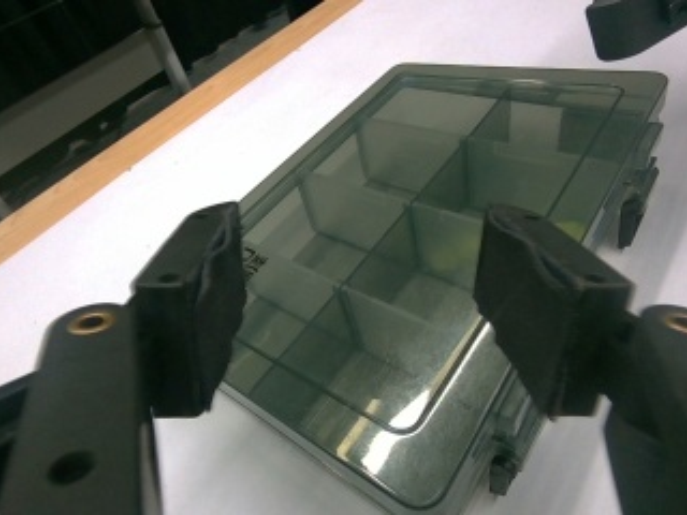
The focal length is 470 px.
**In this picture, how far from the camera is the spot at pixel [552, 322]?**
0.080 m

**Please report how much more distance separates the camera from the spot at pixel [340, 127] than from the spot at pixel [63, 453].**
0.187 m

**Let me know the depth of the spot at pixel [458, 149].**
0.207 m

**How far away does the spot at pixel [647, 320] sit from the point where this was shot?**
0.073 m

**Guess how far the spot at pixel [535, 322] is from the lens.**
0.085 m

